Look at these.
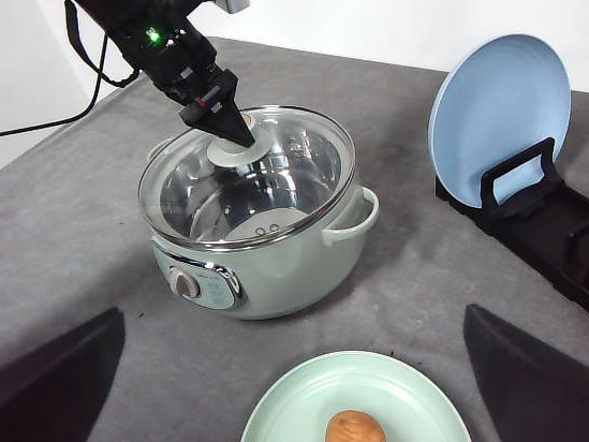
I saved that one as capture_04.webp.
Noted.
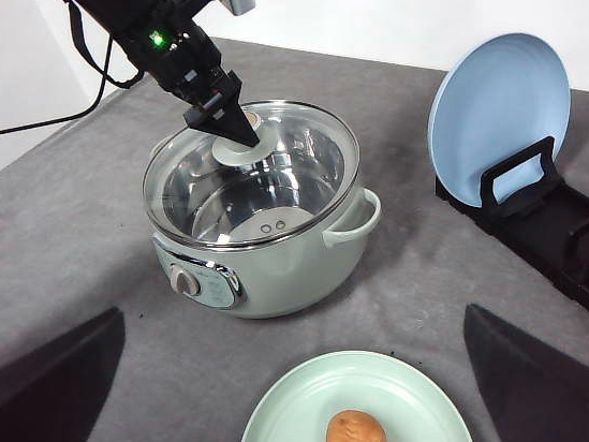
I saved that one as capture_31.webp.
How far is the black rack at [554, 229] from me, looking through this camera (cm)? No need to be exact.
About 56 cm.
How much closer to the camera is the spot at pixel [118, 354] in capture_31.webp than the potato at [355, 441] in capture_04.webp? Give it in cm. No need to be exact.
29 cm.
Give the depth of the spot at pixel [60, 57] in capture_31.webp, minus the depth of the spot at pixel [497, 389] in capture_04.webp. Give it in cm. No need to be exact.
141 cm.
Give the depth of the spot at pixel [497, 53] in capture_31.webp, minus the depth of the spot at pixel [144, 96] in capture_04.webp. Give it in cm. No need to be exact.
-44 cm.
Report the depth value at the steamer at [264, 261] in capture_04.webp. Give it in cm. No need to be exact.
About 46 cm.
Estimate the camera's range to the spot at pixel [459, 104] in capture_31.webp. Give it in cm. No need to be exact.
About 55 cm.
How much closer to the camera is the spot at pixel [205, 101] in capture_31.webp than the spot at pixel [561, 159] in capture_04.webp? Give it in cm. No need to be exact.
20 cm.
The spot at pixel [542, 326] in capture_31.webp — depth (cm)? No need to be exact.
About 49 cm.
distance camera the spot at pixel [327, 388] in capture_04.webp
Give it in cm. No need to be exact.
About 48 cm.
